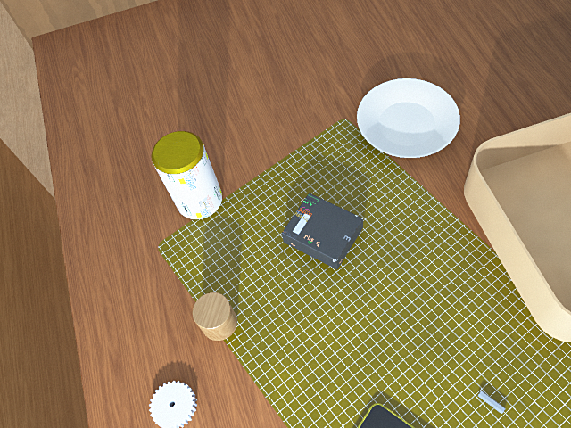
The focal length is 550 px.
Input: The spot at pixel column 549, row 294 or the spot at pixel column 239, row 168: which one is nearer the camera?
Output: the spot at pixel column 549, row 294
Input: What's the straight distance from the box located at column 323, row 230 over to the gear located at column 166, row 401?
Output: 28.0 centimetres
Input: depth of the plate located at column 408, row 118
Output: 82.2 centimetres
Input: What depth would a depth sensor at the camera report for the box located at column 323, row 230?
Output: 71.4 centimetres
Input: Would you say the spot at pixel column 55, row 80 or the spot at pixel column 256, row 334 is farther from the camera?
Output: the spot at pixel column 55, row 80
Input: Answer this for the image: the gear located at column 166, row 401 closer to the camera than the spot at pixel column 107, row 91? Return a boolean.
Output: true
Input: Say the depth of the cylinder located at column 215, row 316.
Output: 65.2 centimetres
